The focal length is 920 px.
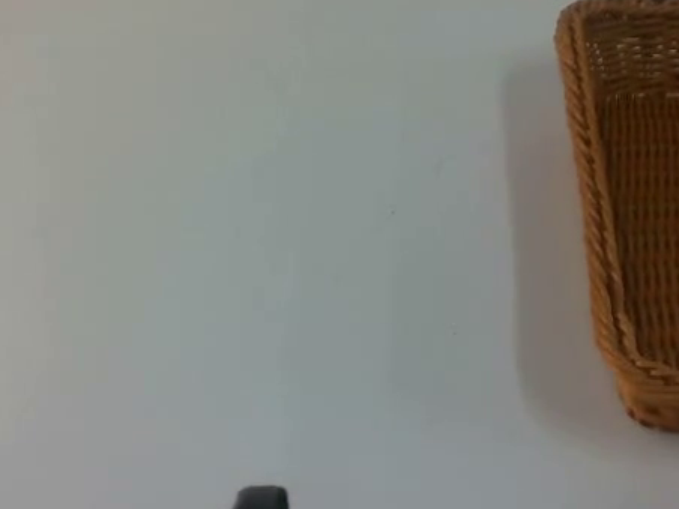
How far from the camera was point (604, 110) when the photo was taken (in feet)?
1.96

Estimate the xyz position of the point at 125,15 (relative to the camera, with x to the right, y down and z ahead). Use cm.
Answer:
(-15.9, -17.7, 68.9)

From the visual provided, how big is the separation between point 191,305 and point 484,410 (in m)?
0.17

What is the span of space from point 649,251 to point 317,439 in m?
0.21

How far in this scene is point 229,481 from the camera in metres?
0.43

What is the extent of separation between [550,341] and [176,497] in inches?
8.16

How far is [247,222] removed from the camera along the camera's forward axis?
542 millimetres

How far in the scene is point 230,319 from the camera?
19.37 inches

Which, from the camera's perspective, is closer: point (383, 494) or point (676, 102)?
point (383, 494)

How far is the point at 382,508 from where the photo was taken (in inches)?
16.44

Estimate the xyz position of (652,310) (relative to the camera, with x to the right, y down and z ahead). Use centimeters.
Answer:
(16.1, 2.9, 48.4)

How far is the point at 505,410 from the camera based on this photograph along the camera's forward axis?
455 millimetres

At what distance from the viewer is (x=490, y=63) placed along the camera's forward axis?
0.65 meters

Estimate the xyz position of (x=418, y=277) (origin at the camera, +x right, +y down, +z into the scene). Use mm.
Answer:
(44, 13, 515)

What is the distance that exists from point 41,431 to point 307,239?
0.599 feet

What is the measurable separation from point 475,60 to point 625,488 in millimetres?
333

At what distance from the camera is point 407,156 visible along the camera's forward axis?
0.58 meters

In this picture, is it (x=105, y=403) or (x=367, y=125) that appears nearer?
(x=105, y=403)

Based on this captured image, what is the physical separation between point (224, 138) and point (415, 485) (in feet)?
0.89

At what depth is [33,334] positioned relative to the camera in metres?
0.48

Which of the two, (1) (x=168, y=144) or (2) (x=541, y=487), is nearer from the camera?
(2) (x=541, y=487)
